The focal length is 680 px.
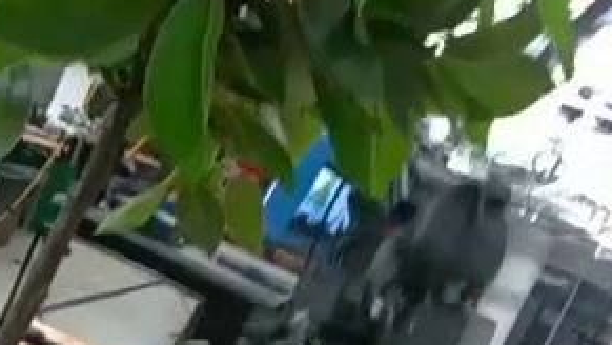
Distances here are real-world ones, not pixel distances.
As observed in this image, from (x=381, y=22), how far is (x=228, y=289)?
0.960 meters

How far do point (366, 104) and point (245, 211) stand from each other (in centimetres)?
13.9

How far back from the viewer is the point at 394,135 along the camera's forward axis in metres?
0.205

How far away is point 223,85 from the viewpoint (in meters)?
0.192

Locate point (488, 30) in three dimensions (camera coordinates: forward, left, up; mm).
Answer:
(211, -50, 39)

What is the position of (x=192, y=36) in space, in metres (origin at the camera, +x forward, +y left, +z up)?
(0.163, 0.027, 0.032)

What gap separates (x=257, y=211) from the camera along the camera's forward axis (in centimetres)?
29.6

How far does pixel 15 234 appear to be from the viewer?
488.2 cm

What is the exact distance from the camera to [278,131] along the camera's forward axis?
21.6 cm

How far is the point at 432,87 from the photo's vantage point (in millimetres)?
204

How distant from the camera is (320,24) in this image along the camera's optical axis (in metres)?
0.167

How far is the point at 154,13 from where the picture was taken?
0.157 meters

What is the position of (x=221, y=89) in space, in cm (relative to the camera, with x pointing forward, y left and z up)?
(19.6, 2.4, 2.3)

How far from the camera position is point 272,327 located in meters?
0.552
